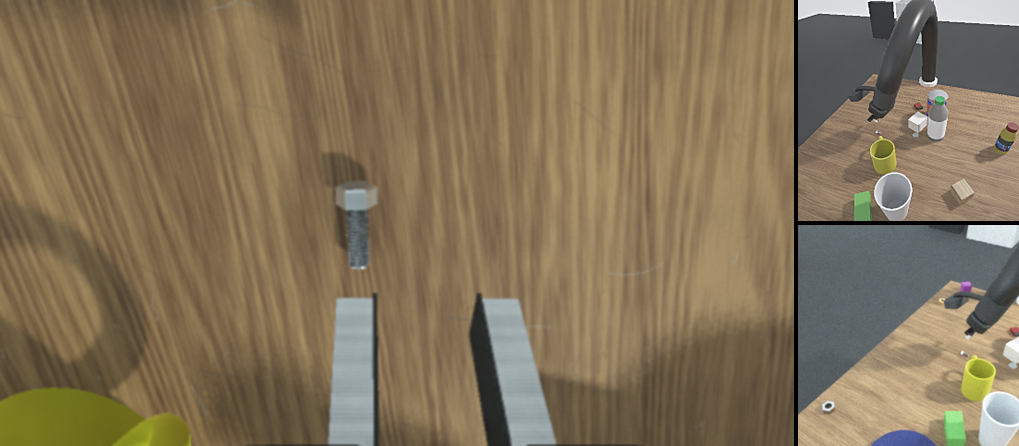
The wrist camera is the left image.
[request] Measured only along the gripper's pointing direction, how far away from the fingertips is the bolt? Round it.
[reply] 5 cm.
[request] Does reaching the bolt mean moving the hand left or right?
[reply] Left.
